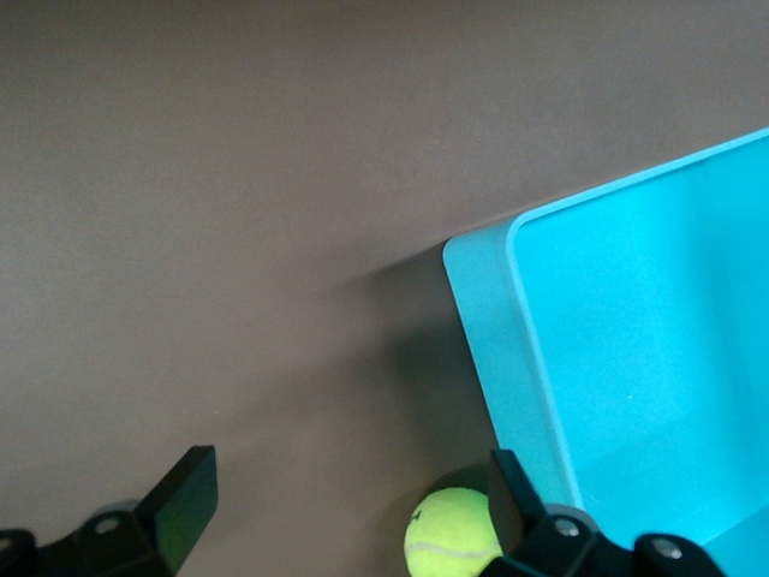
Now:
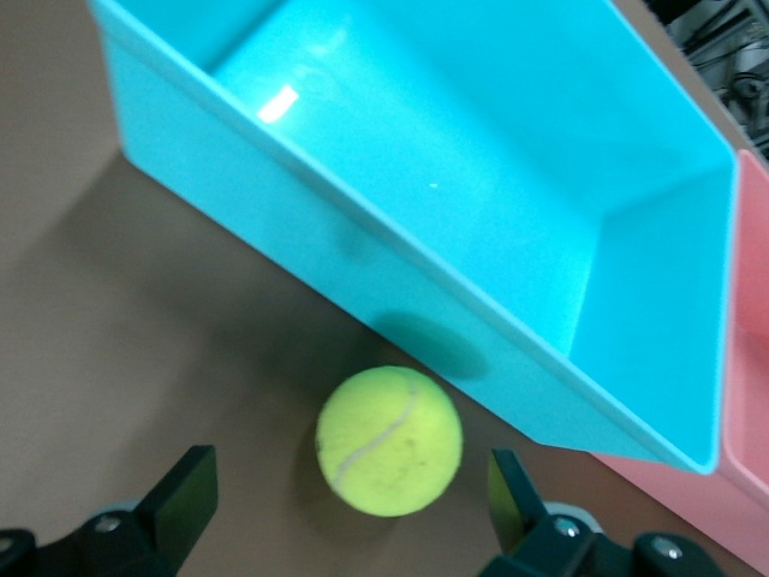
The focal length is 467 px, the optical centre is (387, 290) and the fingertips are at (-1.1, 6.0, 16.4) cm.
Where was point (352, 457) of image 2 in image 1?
[431, 547]
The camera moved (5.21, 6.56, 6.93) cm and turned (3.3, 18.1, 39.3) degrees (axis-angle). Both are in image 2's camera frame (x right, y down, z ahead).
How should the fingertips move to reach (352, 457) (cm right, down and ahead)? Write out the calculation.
Same point in image 1: (431, 547)
Lens distortion: small
With the camera's turn undone = (431, 547) rotated by (-3.3, -18.1, -39.3) degrees = (456, 533)
Shift in x = 456 - 352 = 104 px
Pixels from centre = 456 - 387 = 69 px
Depth = (focal length * move right - pixels from centre * move ahead) / shift = (467 * 5.21 - 69 * 6.93) / 104 = (2433.07 - 478.17) / 104 = 1954.9 / 104 = 18.8 cm
Right of the camera = (x - centre x) * depth / focal length = (352 - 387) * 18.8 / 467 = -1.4 cm
Down from the camera = (y - centre y) * depth / focal length = (457 - 290) * 18.8 / 467 = 6.7 cm
Offset = (right, down, depth) - fingertips = (-1.4, 6.7, 18.8) - (-1.1, 6.0, 16.4) = (-0.3, 0.7, 2.4) cm
Between the fingers? no
